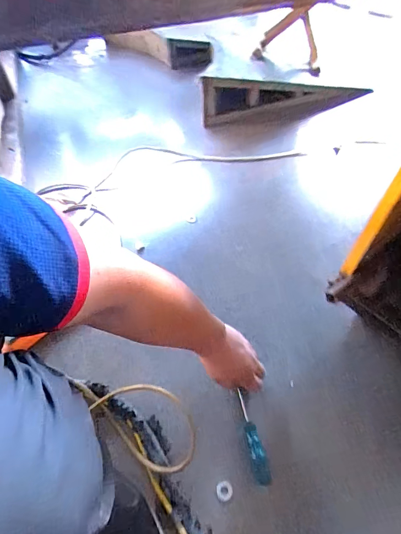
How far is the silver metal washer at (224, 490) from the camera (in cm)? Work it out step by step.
Edges: (224, 480), (224, 503)
Actual size ~ 3.4 cm
Apparent size = 503 - 480 = 23 px
Focal length ~ 330 px
Depth = focal length * actual size / apparent size = 330 * 3.4 / 23 = 48.8 cm
